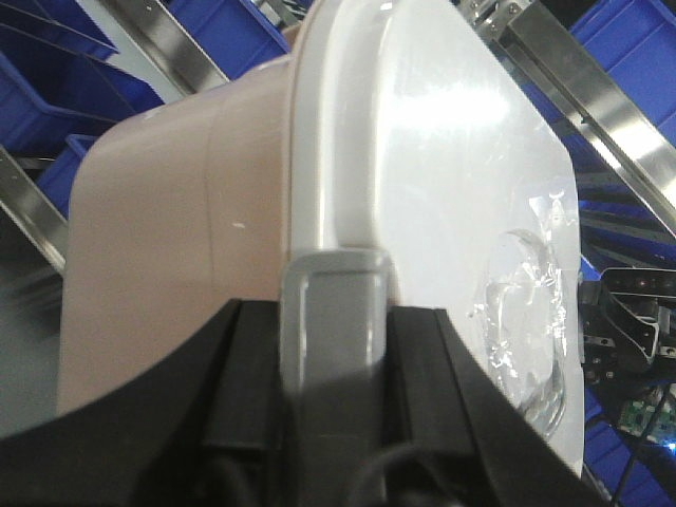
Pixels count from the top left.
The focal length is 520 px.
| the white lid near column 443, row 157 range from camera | 0.155 meters |
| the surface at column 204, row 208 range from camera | 0.163 meters |
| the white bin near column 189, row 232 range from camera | 0.168 meters |
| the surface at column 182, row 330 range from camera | 0.173 meters |
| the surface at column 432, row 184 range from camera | 0.146 meters |
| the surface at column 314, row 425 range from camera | 0.093 meters |
